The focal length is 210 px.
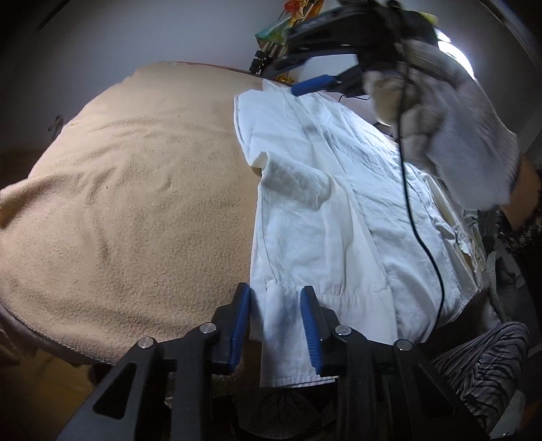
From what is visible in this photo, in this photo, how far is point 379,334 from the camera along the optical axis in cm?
12.4

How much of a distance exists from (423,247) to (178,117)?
364mm

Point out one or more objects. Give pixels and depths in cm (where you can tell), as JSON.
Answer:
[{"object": "white shirt", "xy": [338, 220], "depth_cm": 18.0}, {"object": "tan blanket", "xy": [136, 204], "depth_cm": 12.5}, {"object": "black cable", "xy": [411, 219]}]

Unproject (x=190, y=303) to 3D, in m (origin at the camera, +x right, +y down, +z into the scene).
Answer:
(-0.047, 0.040, 0.108)

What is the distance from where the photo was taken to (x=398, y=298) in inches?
6.65

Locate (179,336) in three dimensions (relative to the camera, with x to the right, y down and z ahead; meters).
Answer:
(-0.051, 0.056, 0.096)

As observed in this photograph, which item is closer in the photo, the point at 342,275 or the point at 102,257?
the point at 102,257

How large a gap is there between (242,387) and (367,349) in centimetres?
7.7

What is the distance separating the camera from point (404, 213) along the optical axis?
26.2cm

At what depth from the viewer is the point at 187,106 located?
0.222 m

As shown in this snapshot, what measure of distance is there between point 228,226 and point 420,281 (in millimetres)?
214

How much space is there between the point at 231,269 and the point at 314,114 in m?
0.355

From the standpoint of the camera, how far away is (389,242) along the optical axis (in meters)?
0.207

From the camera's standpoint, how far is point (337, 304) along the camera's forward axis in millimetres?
137

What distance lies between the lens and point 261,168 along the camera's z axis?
0.638ft

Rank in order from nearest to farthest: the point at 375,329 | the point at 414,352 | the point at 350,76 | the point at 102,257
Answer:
the point at 414,352 < the point at 102,257 < the point at 375,329 < the point at 350,76

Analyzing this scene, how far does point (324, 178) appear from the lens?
193 millimetres

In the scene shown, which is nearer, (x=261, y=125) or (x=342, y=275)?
(x=342, y=275)
